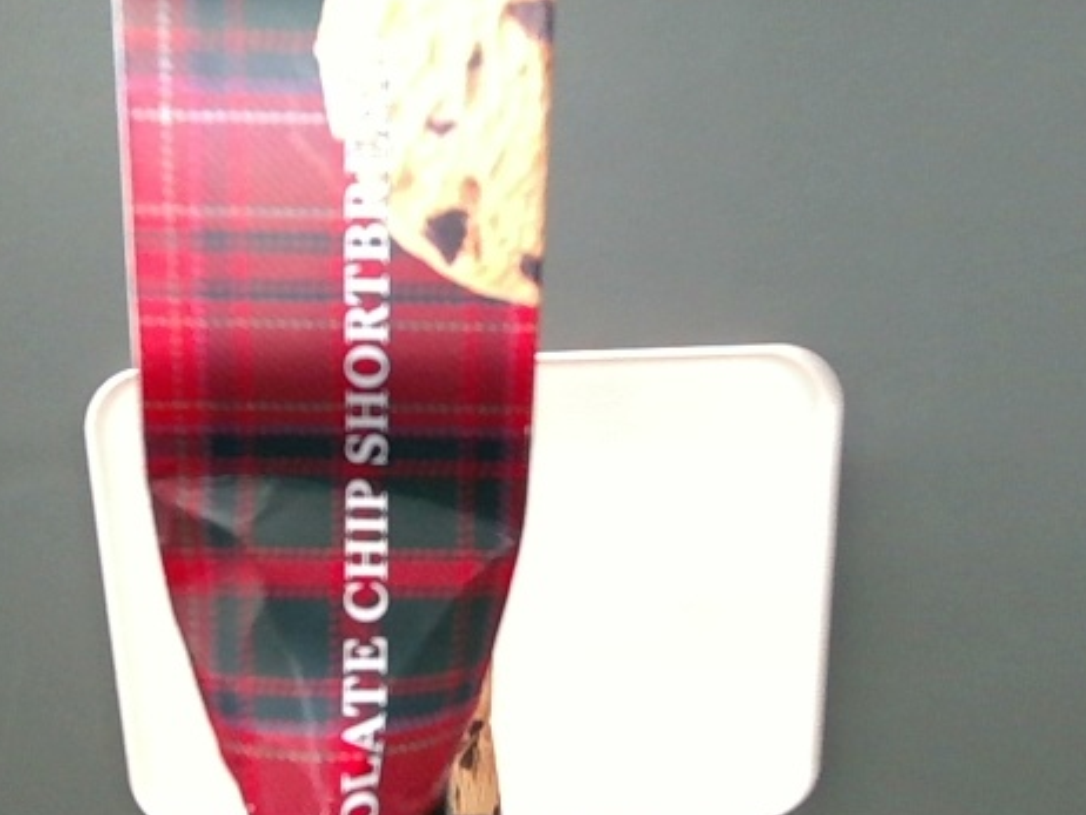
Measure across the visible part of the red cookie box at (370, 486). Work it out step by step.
Physical size ≈ 3.9 cm
Endpoints: (149, 486), (527, 486)
Size in the image = 527 - 149 = 378 px
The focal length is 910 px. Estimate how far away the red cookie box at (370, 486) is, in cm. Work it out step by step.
Distance = focal length * physical size / size in the image = 910 * 3.9 / 378 = 9.4 cm
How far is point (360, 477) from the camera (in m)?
0.093
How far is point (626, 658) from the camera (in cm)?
49.5
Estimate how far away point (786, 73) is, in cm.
44.5
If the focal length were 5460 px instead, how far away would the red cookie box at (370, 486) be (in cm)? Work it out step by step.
Distance = focal length * physical size / size in the image = 5460 * 3.9 / 378 = 56.3 cm
